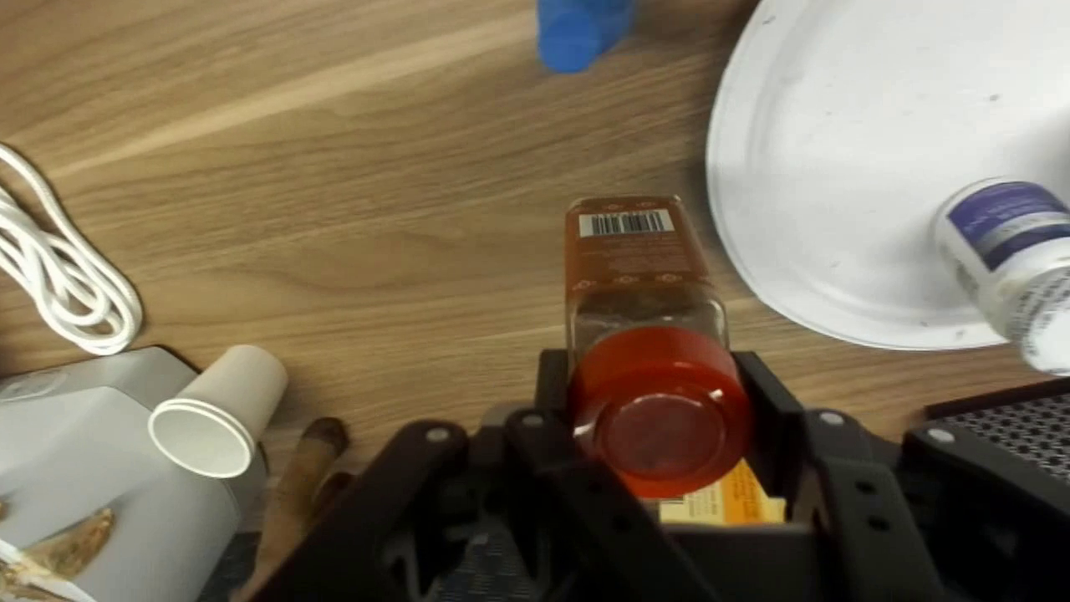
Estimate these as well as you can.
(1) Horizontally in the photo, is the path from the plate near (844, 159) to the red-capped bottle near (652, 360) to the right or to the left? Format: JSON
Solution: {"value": "left"}
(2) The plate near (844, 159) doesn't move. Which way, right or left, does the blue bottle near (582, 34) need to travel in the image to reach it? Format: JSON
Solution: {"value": "right"}
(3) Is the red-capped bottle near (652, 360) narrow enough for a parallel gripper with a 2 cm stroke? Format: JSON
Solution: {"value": false}
